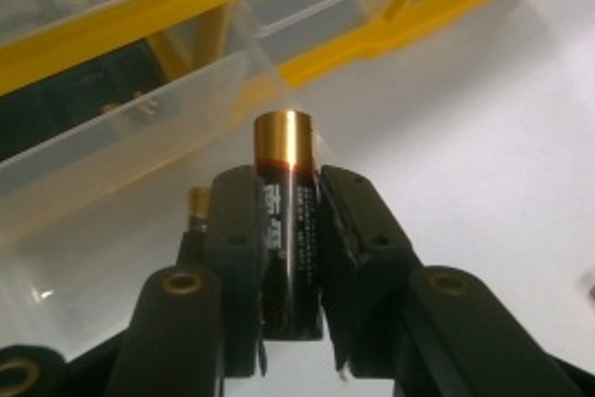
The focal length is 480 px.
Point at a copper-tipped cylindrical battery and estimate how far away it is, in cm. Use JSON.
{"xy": [281, 128], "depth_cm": 9.1}
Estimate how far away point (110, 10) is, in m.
0.136
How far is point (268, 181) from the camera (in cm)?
9.1
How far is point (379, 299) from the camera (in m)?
0.074
